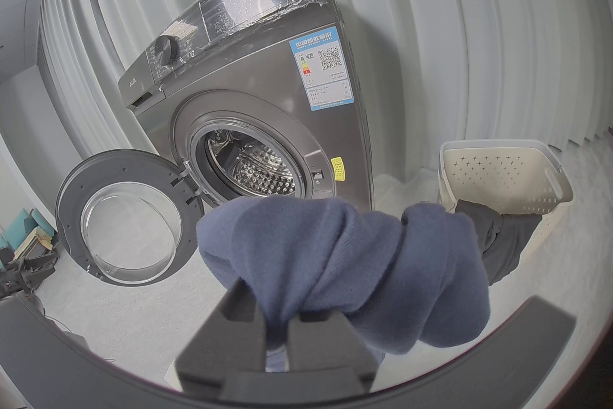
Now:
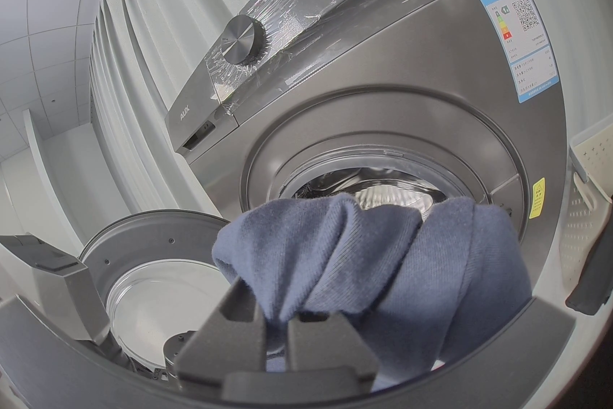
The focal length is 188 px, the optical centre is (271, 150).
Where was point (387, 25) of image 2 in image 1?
[236, 59]
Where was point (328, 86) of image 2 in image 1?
[209, 85]
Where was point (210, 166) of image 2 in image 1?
[150, 119]
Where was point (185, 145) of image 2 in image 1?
[133, 104]
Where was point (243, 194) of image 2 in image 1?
[171, 139]
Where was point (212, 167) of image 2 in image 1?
[151, 120]
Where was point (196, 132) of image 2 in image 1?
[140, 97]
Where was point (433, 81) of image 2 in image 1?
[259, 92]
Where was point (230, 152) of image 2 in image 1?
[162, 112]
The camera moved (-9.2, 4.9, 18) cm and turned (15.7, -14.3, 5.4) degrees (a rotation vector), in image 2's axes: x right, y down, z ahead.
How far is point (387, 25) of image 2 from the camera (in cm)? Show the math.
In image 1: (236, 59)
Lens distortion: too large to triangulate
Depth: about 12.9 cm
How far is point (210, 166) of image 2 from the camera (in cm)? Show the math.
In image 1: (150, 119)
Lens distortion: too large to triangulate
Depth: about 35.2 cm
